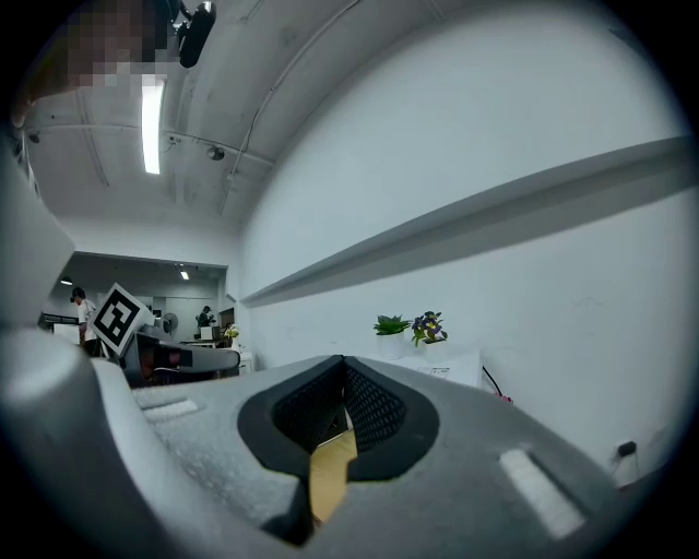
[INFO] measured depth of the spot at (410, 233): 0.675 m
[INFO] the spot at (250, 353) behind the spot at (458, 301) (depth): 1.171 m
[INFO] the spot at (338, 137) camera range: 0.905 m
